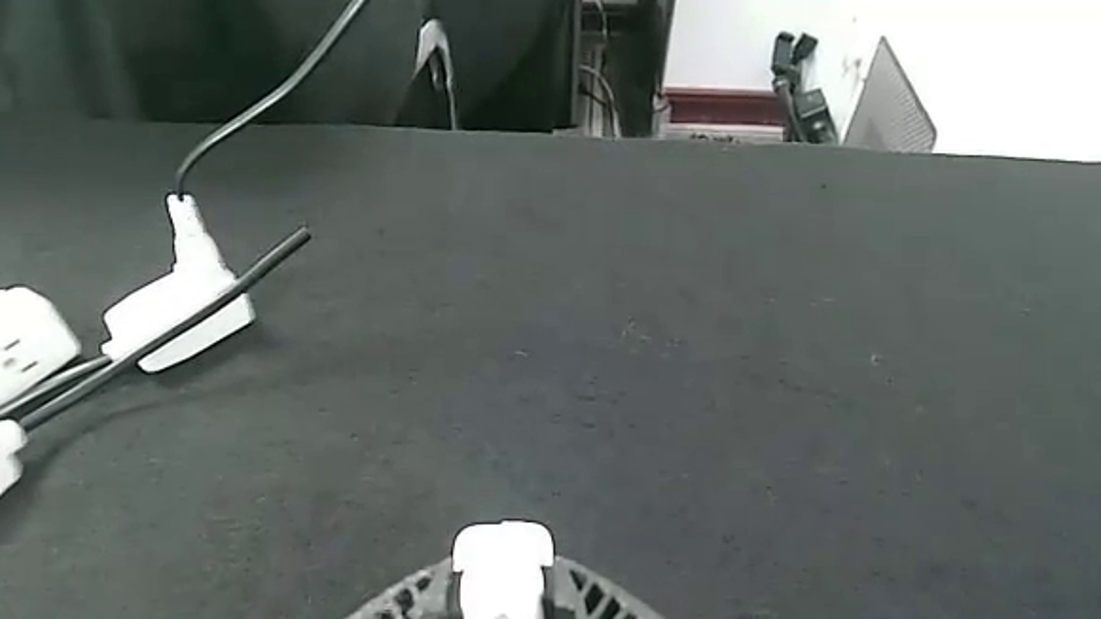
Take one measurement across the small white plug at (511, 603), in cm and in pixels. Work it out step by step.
Real span ~ 1.2 cm
Edges: (460, 610), (543, 600)
Span in the image = sqrt((543 - 460)**2 + (610 - 600)**2) = 84 px
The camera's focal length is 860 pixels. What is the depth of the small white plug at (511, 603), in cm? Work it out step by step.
Depth = focal length * real span / span in the image = 860 * 1.2 / 84 = 12.3 cm
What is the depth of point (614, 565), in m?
0.282
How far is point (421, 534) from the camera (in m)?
0.290
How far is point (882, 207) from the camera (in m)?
0.392
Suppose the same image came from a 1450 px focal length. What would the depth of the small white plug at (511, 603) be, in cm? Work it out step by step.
Depth = focal length * real span / span in the image = 1450 * 1.2 / 84 = 20.7 cm
